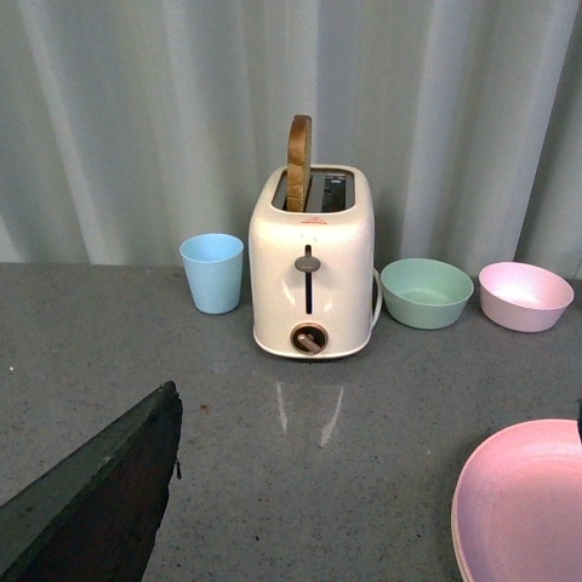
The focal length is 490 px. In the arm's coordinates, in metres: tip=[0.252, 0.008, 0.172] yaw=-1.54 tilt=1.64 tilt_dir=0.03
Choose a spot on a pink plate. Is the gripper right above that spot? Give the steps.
Pink plate: at (528, 512)
Spot straight below the gripper: below the picture
Offset right in the picture ≈ 0.153 m
Offset up in the picture ≈ 0.188 m
Picture right, in the arm's axes = (cos(yaw), sin(yaw)) = (cos(-1.54), sin(-1.54)) = (0.031, -1.000)
Picture up, in the arm's axes = (-sin(yaw), cos(yaw)) = (1.000, 0.031)
Move = offset right * picture right + offset up * picture up = 0.153 * (0.031, -1.000) + 0.188 * (1.000, 0.031) = (0.193, -0.147) m
Target = tip + move = (0.252, 0.008) + (0.193, -0.147) = (0.445, -0.139) m
Distance to move = sqrt(0.193^2 + (-0.147)^2) = 0.243 m
Lined up (within 0.02 m)? 0.243 >= 0.02, so no
